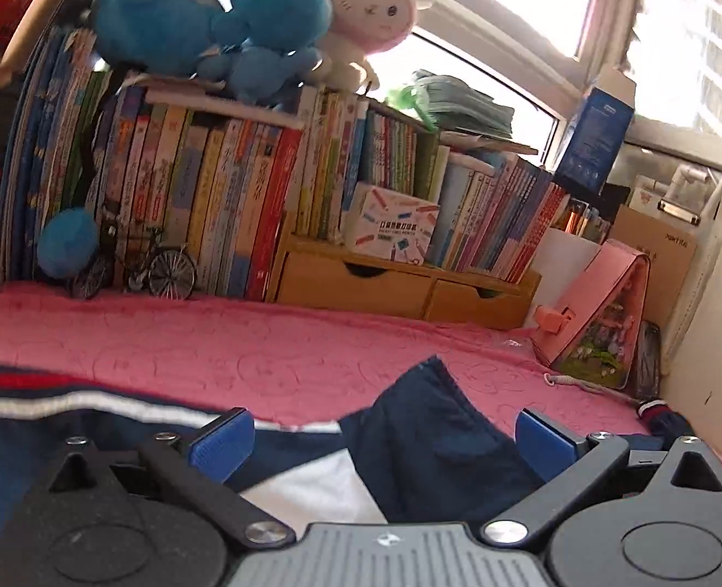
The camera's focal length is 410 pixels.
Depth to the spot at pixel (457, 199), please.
24.7 in.

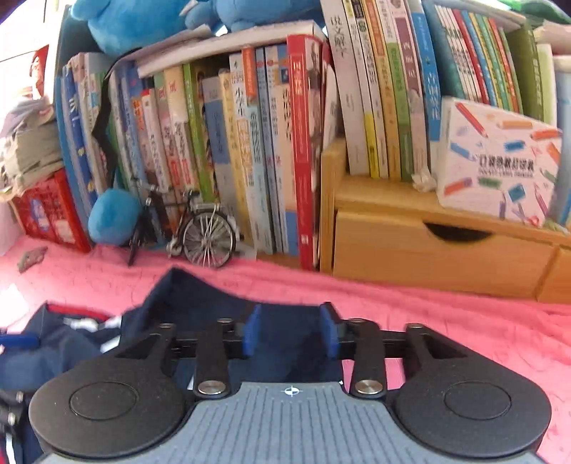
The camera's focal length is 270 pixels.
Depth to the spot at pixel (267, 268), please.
11.2 in.

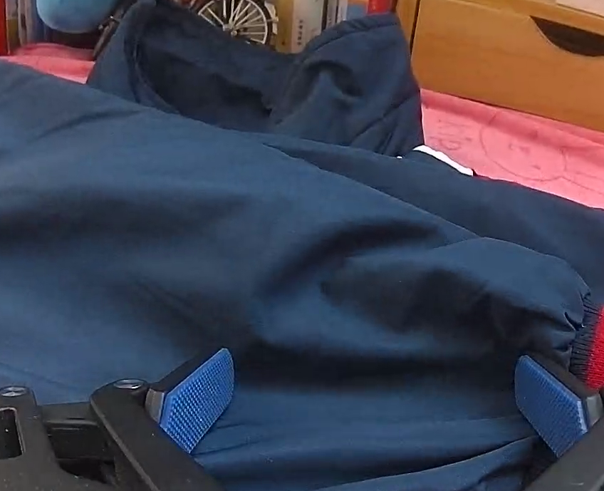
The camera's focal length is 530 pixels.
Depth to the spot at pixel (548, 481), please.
2.4 in.

